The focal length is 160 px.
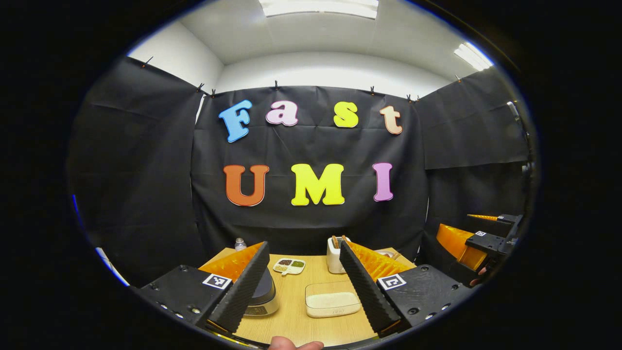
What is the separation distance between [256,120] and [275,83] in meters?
0.393

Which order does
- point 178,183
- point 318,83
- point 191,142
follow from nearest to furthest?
point 178,183 < point 191,142 < point 318,83

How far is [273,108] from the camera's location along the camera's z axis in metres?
0.996

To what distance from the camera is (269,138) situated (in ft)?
3.225

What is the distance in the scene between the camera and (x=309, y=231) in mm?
929

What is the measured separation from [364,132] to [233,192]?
3.315 feet

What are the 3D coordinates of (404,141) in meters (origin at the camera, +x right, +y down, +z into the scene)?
(0.698, -0.288, 0.968)

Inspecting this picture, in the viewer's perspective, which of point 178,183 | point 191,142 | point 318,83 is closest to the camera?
point 178,183

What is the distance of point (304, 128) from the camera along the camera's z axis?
1004 mm

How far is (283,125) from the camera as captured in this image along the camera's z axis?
997 mm

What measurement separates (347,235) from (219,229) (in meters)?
0.864

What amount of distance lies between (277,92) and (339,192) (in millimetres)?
949

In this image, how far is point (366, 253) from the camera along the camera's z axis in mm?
110

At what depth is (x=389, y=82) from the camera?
111.0 cm

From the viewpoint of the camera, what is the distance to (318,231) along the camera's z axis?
3.069ft

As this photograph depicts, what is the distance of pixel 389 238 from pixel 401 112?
43.49 inches

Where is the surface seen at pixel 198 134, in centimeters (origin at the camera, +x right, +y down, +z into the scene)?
(-82.1, -34.7, 88.3)

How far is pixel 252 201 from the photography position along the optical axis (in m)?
0.923

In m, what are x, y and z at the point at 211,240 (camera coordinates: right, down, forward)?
(-0.697, 0.515, 0.843)

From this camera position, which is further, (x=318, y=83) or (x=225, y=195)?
(x=318, y=83)

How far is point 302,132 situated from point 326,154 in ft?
0.765

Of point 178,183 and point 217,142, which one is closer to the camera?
point 178,183

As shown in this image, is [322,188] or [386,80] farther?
[386,80]
